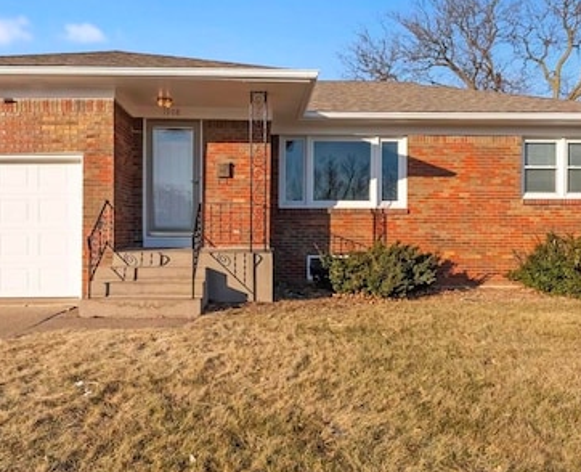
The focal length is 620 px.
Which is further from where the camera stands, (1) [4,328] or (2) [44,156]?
(2) [44,156]

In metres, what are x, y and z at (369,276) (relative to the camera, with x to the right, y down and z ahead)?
(1.23, 0.64, 9.94)

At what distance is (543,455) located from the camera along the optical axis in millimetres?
3786

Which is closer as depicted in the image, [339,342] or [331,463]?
[331,463]

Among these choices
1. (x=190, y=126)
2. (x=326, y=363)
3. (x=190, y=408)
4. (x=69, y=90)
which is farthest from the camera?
(x=190, y=126)

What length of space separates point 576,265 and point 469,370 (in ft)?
18.8

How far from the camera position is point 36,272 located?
29.3 feet

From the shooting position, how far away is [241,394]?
15.3ft

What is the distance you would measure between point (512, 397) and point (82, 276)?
614 centimetres

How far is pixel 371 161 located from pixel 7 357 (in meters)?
7.78

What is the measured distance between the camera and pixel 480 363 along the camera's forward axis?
5826 mm

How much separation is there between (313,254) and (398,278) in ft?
7.01

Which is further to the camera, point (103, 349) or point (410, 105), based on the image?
point (410, 105)

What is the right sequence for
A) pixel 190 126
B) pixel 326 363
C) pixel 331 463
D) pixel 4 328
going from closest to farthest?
1. pixel 331 463
2. pixel 326 363
3. pixel 4 328
4. pixel 190 126

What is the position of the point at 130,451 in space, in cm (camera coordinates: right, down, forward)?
(-92, 124, 352)

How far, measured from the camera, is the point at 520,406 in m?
4.64

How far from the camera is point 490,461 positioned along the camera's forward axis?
12.1 ft

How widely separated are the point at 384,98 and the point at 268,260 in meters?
5.08

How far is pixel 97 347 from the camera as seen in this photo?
5.84 metres

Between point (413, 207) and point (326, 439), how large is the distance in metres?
8.16

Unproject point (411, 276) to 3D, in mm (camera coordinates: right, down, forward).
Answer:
(1902, 648, 10086)

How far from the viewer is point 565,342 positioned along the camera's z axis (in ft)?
22.5

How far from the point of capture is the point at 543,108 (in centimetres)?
1199
